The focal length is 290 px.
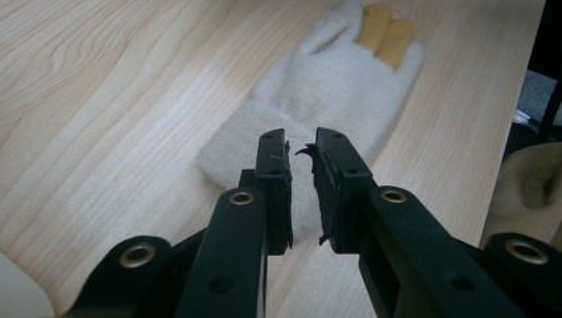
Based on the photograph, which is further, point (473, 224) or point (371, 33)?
point (371, 33)

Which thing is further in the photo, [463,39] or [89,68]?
[463,39]

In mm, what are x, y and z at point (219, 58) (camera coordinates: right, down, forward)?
(-43, -70, 201)

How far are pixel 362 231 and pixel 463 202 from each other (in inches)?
5.25

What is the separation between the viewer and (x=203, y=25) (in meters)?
0.212

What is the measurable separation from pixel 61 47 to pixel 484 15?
349 millimetres

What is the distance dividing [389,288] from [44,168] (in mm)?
175

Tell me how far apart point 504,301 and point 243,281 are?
43mm

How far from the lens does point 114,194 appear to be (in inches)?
5.97

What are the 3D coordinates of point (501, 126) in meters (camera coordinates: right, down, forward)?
(0.163, -0.024, 0.211)

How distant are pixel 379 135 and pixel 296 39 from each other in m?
0.099

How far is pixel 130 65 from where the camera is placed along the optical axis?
0.188 metres

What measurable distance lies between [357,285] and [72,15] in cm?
25.5

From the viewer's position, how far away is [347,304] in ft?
0.476

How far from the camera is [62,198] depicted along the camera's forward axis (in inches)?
5.79

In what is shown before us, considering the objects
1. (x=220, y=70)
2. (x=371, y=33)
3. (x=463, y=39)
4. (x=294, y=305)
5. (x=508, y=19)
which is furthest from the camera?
(x=508, y=19)

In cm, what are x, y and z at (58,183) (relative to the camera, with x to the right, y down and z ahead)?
(-11.7, 1.3, 15.0)

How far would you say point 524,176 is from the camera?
0.726 ft

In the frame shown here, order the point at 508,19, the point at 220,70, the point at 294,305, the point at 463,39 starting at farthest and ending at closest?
1. the point at 508,19
2. the point at 463,39
3. the point at 220,70
4. the point at 294,305

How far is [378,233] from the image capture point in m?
0.069

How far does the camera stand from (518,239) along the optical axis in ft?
0.205

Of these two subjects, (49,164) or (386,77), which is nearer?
(49,164)

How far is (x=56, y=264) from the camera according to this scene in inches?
5.27
